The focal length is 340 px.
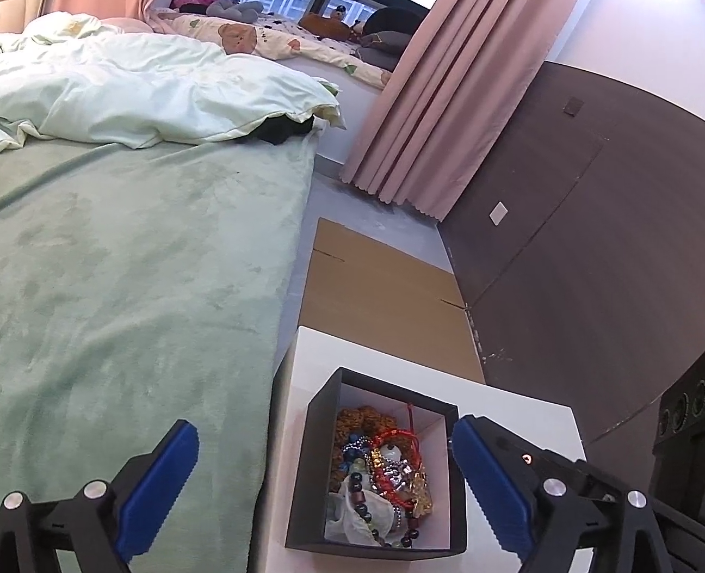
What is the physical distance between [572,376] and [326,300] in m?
0.780

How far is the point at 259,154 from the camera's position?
22.27 inches

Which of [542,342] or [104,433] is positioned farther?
[542,342]

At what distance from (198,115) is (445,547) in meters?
0.652

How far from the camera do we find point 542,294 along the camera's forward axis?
99.3 cm

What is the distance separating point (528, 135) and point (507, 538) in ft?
5.335

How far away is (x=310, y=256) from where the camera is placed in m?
1.172

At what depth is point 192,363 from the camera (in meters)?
0.232

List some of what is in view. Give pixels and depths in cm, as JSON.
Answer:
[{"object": "bed", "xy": [81, 290], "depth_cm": 22.0}]

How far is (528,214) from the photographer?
46.13 inches

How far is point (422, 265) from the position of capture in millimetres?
1467

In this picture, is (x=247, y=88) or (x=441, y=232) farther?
(x=441, y=232)

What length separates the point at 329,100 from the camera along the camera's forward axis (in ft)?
2.233

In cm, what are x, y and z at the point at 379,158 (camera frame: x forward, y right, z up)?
(153.2, 13.6, 61.8)

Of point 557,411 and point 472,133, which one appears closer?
point 557,411

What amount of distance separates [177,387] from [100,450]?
3.04 inches

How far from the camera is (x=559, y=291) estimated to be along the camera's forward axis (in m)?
0.922

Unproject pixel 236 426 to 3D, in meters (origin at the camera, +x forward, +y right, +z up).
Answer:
(0.218, -0.084, -0.101)
